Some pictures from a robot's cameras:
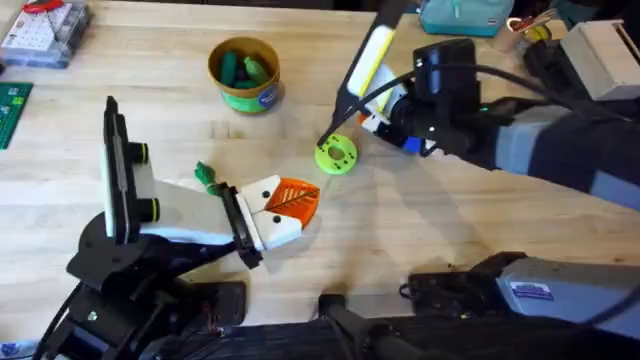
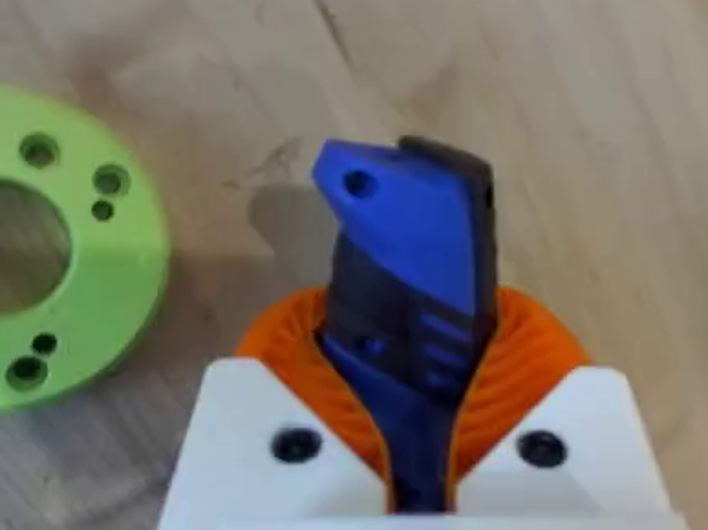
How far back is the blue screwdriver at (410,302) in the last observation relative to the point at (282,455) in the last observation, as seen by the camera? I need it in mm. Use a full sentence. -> The depth of the blue screwdriver at (410,302) in the last observation exceeds that of the point at (282,455) in the last observation by 25 mm.
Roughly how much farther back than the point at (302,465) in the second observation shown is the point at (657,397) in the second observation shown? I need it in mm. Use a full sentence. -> The distance from the camera to the point at (657,397) in the second observation shown exceeds that to the point at (302,465) in the second observation shown by 215 mm.
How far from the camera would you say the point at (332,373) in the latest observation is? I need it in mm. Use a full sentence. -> The camera's distance to the point at (332,373) in the latest observation comes out to 167 mm.
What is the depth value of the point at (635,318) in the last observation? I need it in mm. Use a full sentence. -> Looking through the camera, the point at (635,318) in the last observation is about 341 mm away.
